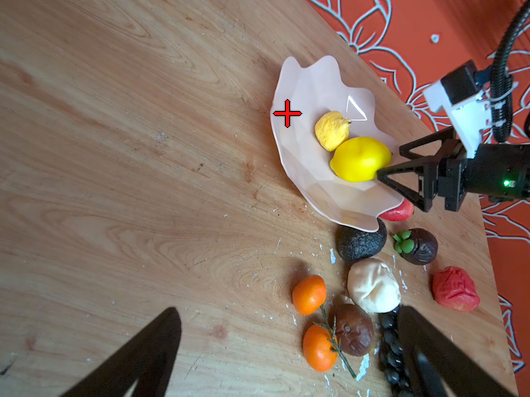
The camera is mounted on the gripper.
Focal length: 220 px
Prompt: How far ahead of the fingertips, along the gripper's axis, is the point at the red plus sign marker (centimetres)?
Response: 26.8 centimeters.

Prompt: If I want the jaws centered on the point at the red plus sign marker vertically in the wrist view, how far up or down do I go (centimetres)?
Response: Up 3.8 centimeters.

